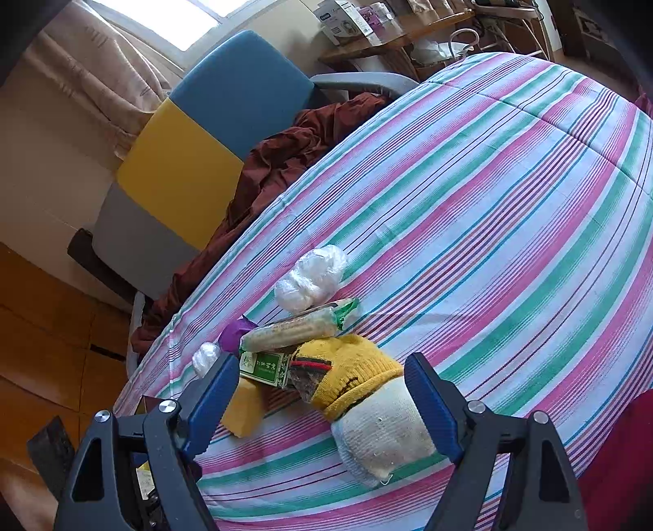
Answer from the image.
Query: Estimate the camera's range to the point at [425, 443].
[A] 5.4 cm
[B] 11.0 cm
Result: B
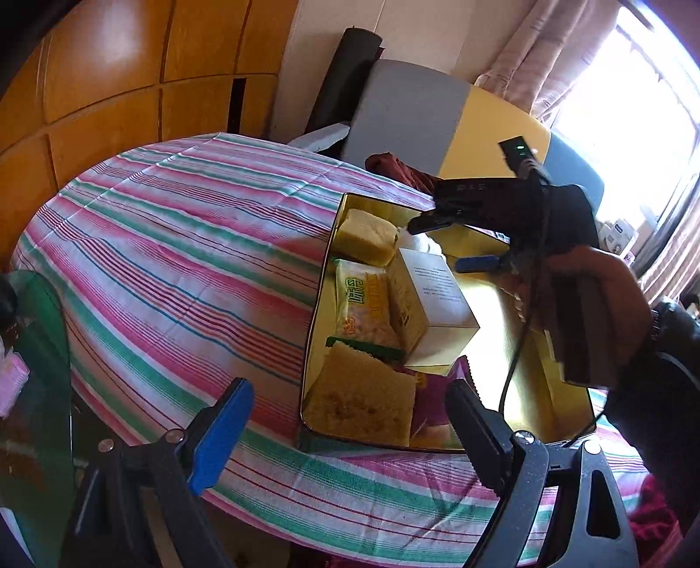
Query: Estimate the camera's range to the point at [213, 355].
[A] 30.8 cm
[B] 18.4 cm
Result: B
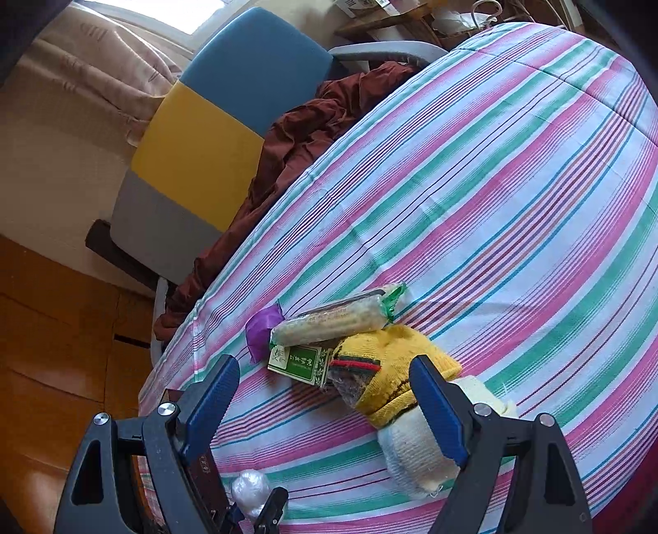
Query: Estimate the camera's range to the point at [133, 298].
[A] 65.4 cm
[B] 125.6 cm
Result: B
